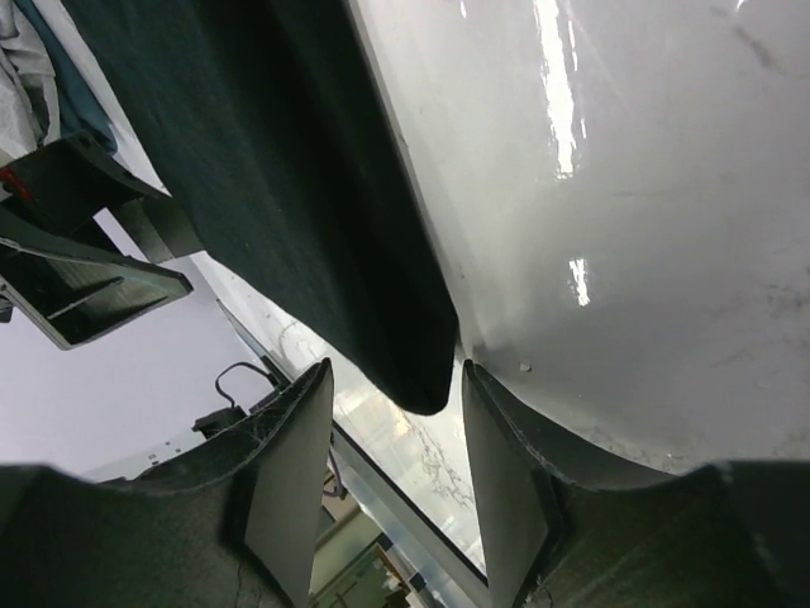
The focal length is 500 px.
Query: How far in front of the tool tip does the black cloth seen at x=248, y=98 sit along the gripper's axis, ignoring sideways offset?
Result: 0.033 metres
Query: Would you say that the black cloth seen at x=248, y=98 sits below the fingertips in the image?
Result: No
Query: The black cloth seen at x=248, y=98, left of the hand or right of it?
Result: Left
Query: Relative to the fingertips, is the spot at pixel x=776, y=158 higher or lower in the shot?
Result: Higher
